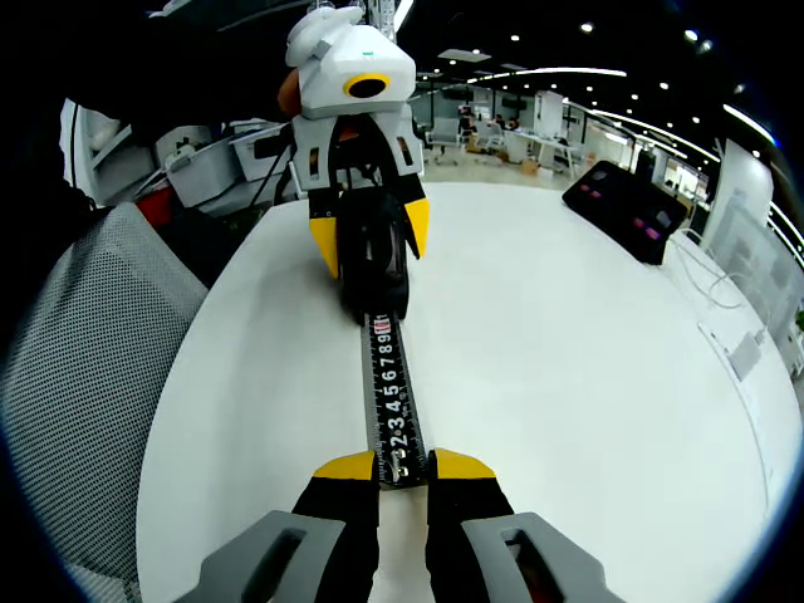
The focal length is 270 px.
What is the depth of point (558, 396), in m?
0.144
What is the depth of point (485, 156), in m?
3.696
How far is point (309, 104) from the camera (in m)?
0.126
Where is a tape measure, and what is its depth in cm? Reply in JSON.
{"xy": [392, 420], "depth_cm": 12.9}
